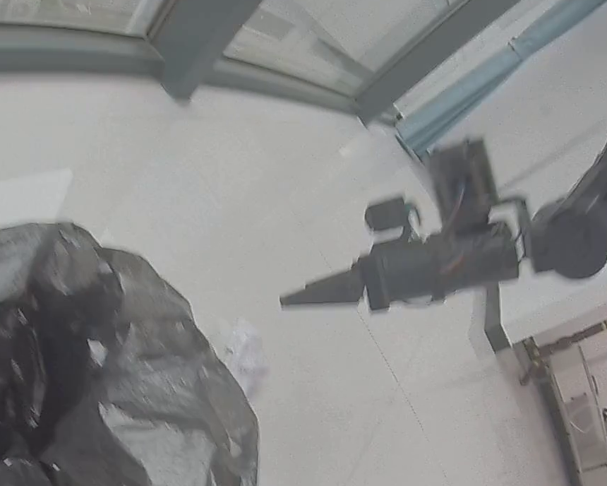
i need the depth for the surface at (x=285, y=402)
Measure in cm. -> 57.0cm
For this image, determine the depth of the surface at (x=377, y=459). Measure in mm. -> 682mm
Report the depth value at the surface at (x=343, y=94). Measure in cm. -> 191.8cm
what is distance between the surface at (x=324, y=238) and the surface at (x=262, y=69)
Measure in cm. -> 66.5cm
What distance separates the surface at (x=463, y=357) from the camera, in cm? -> 144.1cm
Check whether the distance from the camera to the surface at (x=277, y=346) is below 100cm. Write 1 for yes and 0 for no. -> 1
